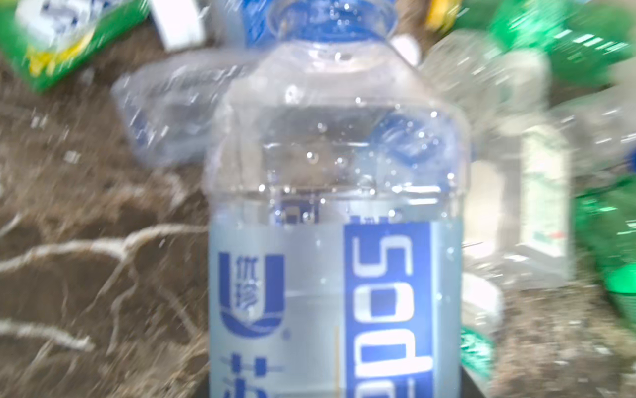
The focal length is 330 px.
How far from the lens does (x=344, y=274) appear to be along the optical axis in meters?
0.058

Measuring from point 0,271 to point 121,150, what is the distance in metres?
0.079

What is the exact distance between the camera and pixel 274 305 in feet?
0.195

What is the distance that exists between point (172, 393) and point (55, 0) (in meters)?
0.214

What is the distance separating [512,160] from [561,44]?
0.416 feet

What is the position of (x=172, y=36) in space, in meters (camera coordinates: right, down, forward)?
(-0.082, -0.087, 0.189)

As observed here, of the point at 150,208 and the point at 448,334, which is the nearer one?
the point at 448,334

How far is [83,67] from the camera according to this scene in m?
0.210

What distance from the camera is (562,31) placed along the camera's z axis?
0.796 feet

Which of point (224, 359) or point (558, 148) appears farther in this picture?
point (558, 148)

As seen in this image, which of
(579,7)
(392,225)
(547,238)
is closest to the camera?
(392,225)

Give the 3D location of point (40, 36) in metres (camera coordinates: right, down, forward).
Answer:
(-0.153, -0.084, 0.187)

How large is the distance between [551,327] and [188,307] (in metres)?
0.250

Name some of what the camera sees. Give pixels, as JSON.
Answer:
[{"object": "soda water bottle", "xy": [334, 200]}]

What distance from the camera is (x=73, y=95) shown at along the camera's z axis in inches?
8.08

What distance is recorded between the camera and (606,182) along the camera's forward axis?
289 millimetres

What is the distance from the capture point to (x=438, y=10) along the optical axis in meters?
0.263

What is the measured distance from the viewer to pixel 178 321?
19.0cm
